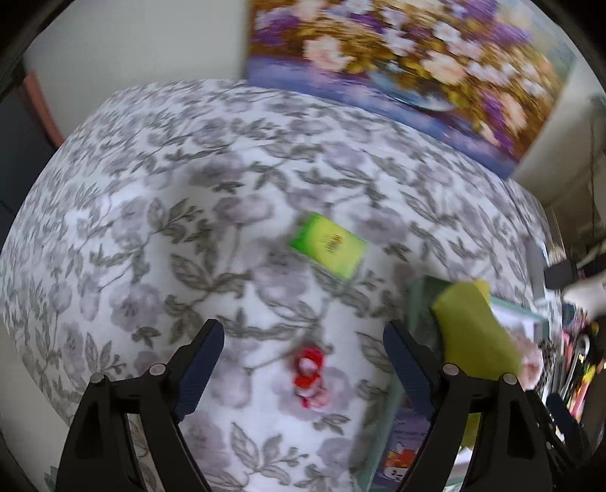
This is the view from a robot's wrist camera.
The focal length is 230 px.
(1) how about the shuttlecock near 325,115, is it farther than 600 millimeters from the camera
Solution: This image doesn't seem to have a shuttlecock in it.
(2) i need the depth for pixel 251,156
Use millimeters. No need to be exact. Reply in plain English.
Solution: Roughly 277 millimeters from the viewpoint.
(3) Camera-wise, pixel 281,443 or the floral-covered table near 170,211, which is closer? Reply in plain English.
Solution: Pixel 281,443 sits closer.
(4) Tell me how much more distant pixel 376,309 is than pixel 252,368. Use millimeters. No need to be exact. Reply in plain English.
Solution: 30 millimeters.
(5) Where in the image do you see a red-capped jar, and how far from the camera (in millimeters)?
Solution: This photo doesn't show any red-capped jar.
